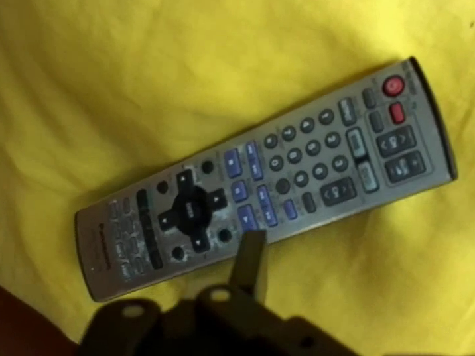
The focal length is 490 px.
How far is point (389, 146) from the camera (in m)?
0.187
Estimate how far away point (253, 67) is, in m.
0.195
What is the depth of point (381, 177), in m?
0.189
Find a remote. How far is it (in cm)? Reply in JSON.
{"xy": [349, 153], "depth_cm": 19.4}
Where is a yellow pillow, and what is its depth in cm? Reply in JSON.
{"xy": [139, 54], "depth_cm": 19.3}
